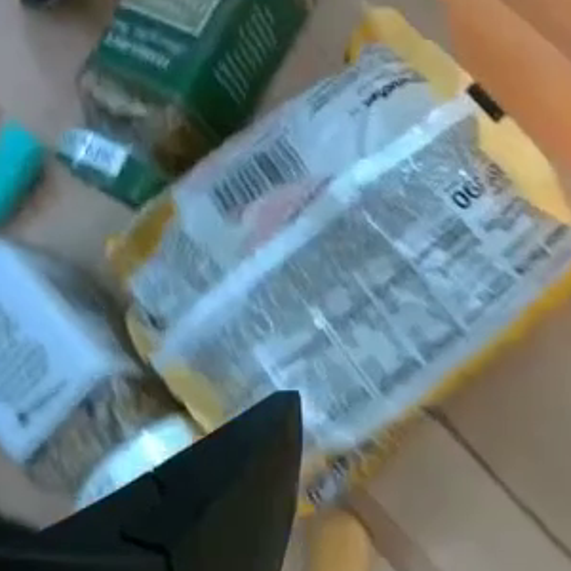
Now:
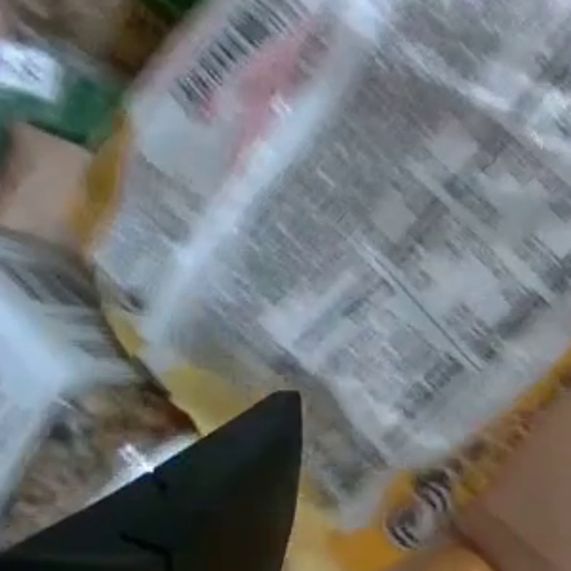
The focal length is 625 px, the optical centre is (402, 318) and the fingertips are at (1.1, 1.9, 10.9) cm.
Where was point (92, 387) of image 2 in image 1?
[117, 376]
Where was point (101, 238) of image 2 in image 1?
[138, 277]
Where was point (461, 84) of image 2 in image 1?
[391, 238]
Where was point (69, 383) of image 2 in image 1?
[101, 371]
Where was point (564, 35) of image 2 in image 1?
[449, 224]
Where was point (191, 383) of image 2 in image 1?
[189, 383]
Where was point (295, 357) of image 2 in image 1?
[269, 375]
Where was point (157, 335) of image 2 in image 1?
[169, 348]
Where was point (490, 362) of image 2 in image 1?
[384, 394]
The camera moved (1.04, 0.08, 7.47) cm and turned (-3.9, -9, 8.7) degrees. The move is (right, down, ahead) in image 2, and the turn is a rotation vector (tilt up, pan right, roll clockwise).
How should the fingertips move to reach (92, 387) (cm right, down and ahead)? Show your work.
Match in image 1: (117, 376)
Lens distortion: small
Without the rotation = (117, 376) rotated by (3.9, 9, -8.7) degrees = (237, 364)
Disparity in x = 237 - 92 = 145 px
Pixels from centre = 237 - 402 = -165 px
Depth = (focal length * move right - pixels from centre * move ahead) / disparity = (625 * 1.04 - (-165) * 7.47) / 145 = (650 - (-1232.55)) / 145 = 1882.55 / 145 = 13.0 cm
Right of the camera = (x - centre x) * depth / focal length = (92 - 402) * 13.0 / 625 = -6.4 cm
Down from the camera = (y - centre y) * depth / focal length = (387 - 318) * 13.0 / 625 = 1.4 cm
From the fingertips = (right, down, depth) - fingertips = (-6.4, 1.4, 13.0) - (1.1, 1.9, 10.9) = (-7.5, -0.5, 2.1) cm
Between the fingers? no
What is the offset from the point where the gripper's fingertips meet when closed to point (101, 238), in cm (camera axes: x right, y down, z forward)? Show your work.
Match in image 1: (138, 277)
Lens distortion: small
Without the rotation = (138, 277) rotated by (3.9, 9, -8.7) degrees = (240, 269)
Disparity in x = 240 - 101 = 139 px
Pixels from centre = 240 - 402 = -162 px
Depth = (focal length * move right - pixels from centre * move ahead) / disparity = (625 * 1.04 - (-162) * 7.47) / 139 = (650 - (-1210.14)) / 139 = 1860.14 / 139 = 13.4 cm
Right of the camera = (x - centre x) * depth / focal length = (101 - 402) * 13.4 / 625 = -6.5 cm
Down from the camera = (y - centre y) * depth / focal length = (238 - 318) * 13.4 / 625 = -1.7 cm
From the fingertips = (right, down, depth) - fingertips = (-6.5, -1.7, 13.4) - (1.1, 1.9, 10.9) = (-7.6, -3.6, 2.5) cm
Between the fingers? no
